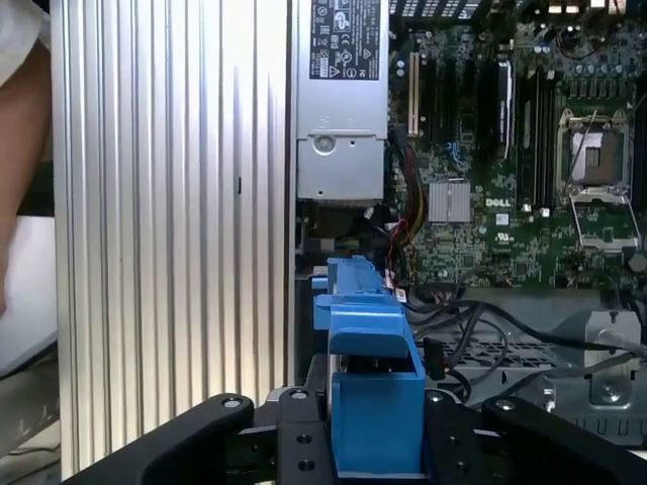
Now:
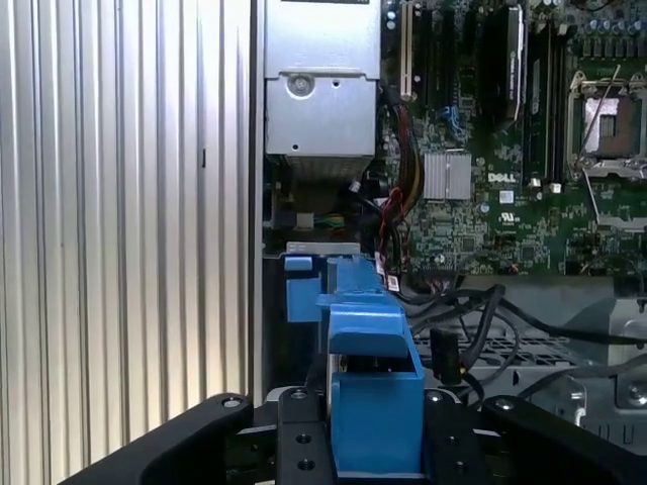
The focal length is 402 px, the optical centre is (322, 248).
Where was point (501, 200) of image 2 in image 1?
[498, 222]
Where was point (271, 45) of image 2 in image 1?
[302, 114]
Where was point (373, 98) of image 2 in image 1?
[382, 153]
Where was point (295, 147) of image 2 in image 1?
[320, 192]
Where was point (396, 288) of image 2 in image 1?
[404, 299]
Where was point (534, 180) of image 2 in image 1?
[525, 205]
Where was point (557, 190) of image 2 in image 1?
[546, 214]
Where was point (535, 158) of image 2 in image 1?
[526, 186]
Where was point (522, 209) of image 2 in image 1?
[516, 230]
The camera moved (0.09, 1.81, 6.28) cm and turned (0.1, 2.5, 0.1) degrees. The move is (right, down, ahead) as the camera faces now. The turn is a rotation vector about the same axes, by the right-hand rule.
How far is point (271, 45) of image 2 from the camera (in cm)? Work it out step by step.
Same point in image 1: (302, 114)
Lens distortion: small
With the camera's turn undone = (302, 114) rotated by (-0.1, -2.5, -0.1) degrees = (284, 114)
Parallax in y = 114 − 45 = 69 px
Pixels from centre = 114 − 248 = -134 px
Depth = (focal length × move down − pixels from centre × move ahead) / parallax = (402 × 1.81 − (-134) × 6.28) / 69 = (727.62 − (-841.52)) / 69 = 1569.14 / 69 = 22.7 cm
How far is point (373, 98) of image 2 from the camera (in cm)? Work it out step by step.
Same point in image 1: (382, 153)
Lens distortion: small
With the camera's turn undone = (382, 153) rotated by (-0.1, -2.5, -0.1) degrees = (364, 154)
Parallax in y = 154 − 98 = 56 px
Pixels from centre = 154 − 248 = -94 px
Depth = (focal length × move down − pixels from centre × move ahead) / parallax = (402 × 1.81 − (-94) × 6.28) / 56 = (727.62 − (-590.32)) / 56 = 1317.94 / 56 = 23.5 cm
